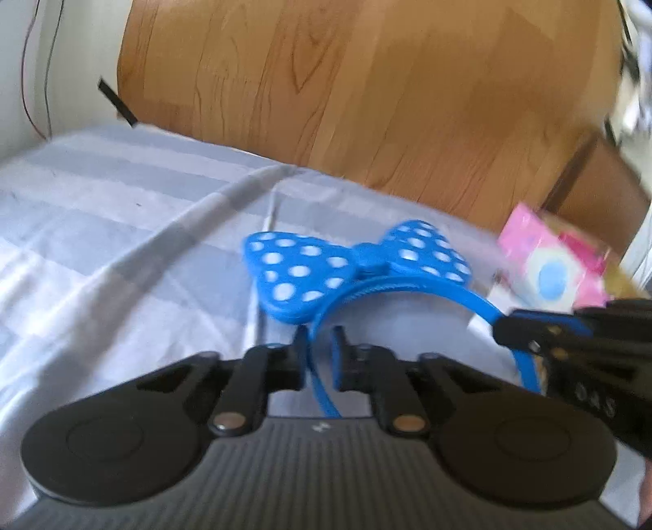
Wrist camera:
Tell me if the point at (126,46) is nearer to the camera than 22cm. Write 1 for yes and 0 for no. 0
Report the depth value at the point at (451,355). It's roughly 18.2cm from the lens.
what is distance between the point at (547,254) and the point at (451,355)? Roughly 22.6cm.
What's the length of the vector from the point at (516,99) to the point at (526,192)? I get 16.3cm.
